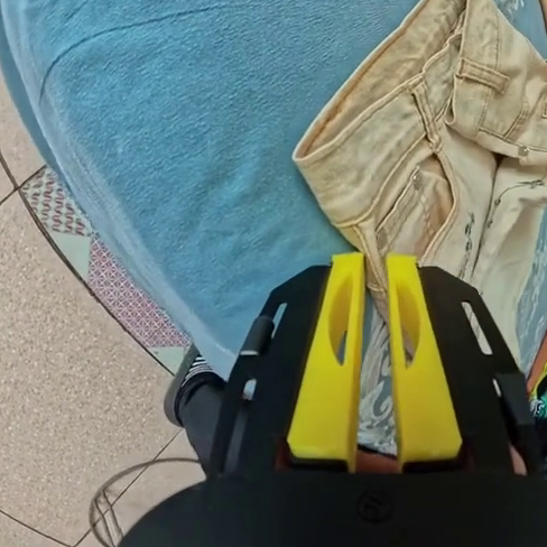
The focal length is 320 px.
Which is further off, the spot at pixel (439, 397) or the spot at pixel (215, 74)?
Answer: the spot at pixel (215, 74)
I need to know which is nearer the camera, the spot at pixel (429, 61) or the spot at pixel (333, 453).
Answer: the spot at pixel (333, 453)
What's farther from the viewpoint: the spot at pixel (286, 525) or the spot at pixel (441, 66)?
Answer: the spot at pixel (441, 66)
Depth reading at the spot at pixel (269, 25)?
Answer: 131 mm
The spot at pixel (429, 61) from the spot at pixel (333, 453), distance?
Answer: 258 mm
